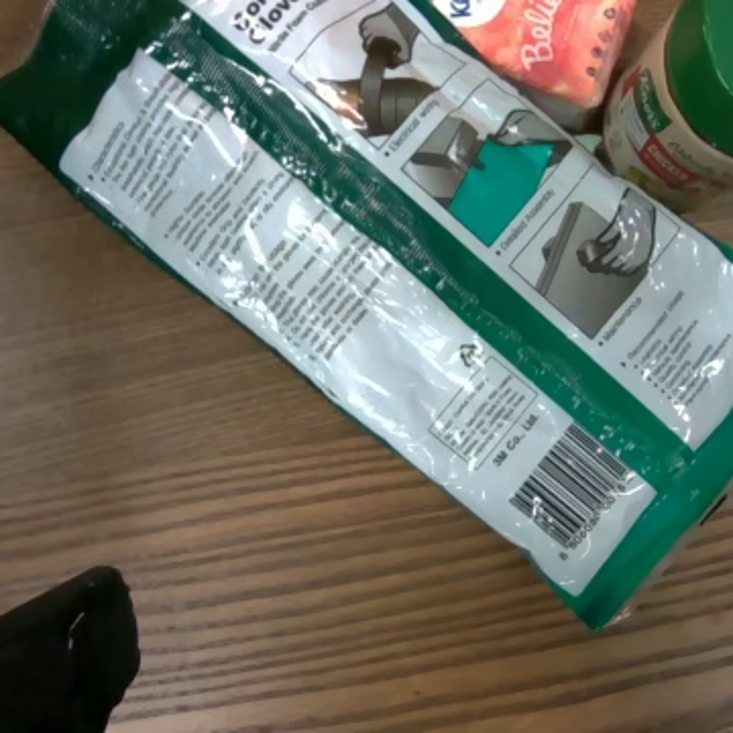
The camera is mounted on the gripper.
Would lifting the green packet at pixel x=548, y=343 straight up in the picture leave it on the left side of the image?
Answer: no
Which side of the black barcode at pixel x=571, y=487 would you tap to send it toward the middle of the picture, right or left?
Answer: right
